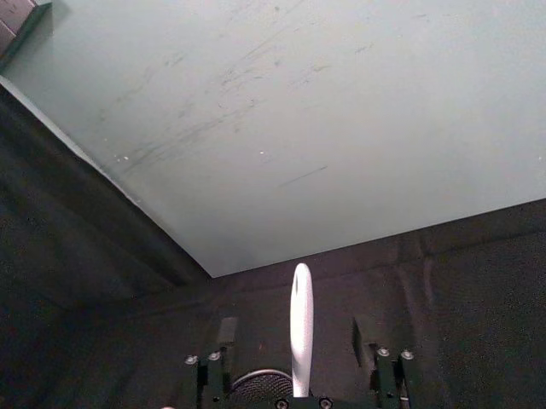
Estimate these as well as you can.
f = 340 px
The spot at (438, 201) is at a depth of 0.694m.
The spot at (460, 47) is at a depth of 0.505m.
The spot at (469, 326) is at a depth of 0.270m.
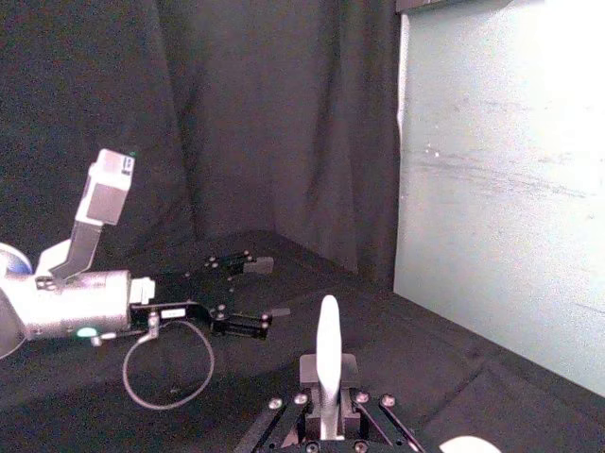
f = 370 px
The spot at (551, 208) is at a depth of 0.656m.
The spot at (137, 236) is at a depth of 0.775m.
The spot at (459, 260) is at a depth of 0.827m.
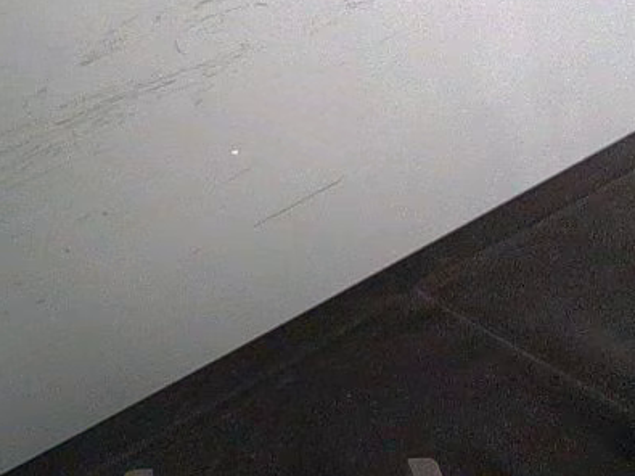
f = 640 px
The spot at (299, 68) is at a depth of 0.709m.
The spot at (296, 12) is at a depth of 0.688m.
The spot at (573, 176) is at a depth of 0.497m.
